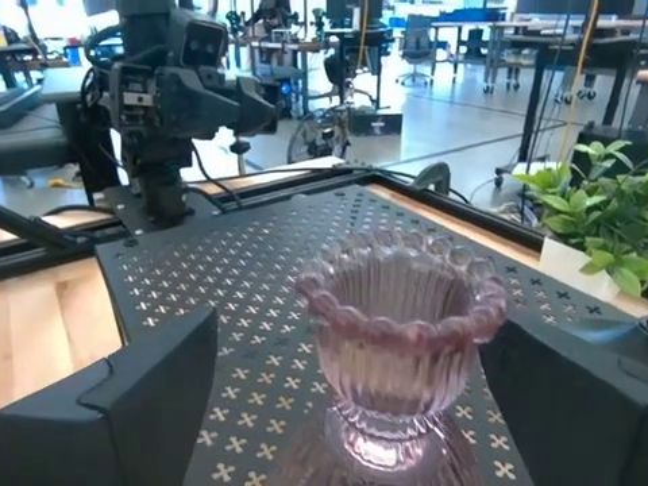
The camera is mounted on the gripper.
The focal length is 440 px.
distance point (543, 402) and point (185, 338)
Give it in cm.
6.8

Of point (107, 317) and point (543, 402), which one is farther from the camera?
point (107, 317)

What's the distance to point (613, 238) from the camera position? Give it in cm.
40.1

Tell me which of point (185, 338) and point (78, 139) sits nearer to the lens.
point (185, 338)

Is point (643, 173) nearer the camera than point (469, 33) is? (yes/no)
Yes

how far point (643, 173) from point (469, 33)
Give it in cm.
564.7

